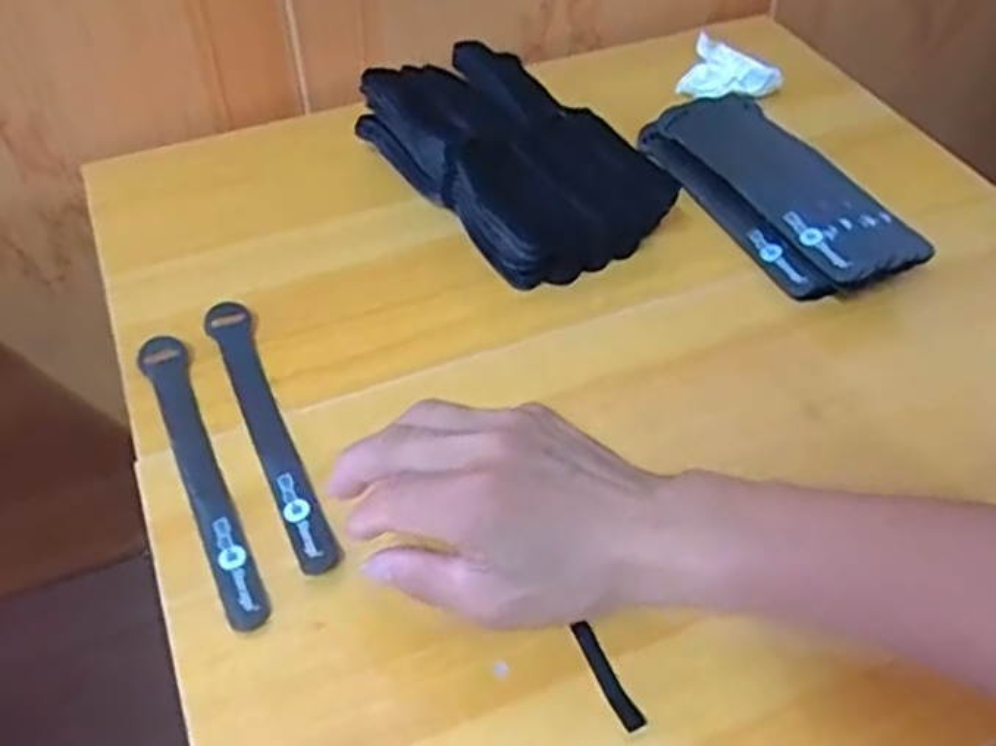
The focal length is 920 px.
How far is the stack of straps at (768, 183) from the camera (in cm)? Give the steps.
Edge pixels: (665, 110), (873, 281)
True span ≈ 18.1 cm
Span in pixels = √((873 − 665)² + (281 − 110)²) = 269 px
Depth = focal length × true span ÷ span in pixels = 920 × 18.1 ÷ 269 = 61.9 cm
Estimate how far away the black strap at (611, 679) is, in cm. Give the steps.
Edge pixels: (574, 623), (638, 730)
True span ≈ 5.5 cm
Span in pixels = √((638 − 574)² + (730 − 623)²) = 125 px
Depth = focal length × true span ÷ span in pixels = 920 × 5.5 ÷ 125 = 40.5 cm
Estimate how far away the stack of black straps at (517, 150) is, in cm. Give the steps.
Edge pixels: (370, 68), (607, 264)
True span ≈ 20.7 cm
Span in pixels = √((607 − 370)² + (264 − 68)²) = 308 px
Depth = focal length × true span ÷ span in pixels = 920 × 20.7 ÷ 308 = 61.8 cm
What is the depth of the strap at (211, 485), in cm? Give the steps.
Edge pixels: (156, 337), (258, 627)
True span ≈ 16.3 cm
Span in pixels = √((258 − 156)² + (627 − 337)²) = 307 px
Depth = focal length × true span ÷ span in pixels = 920 × 16.3 ÷ 307 = 48.8 cm
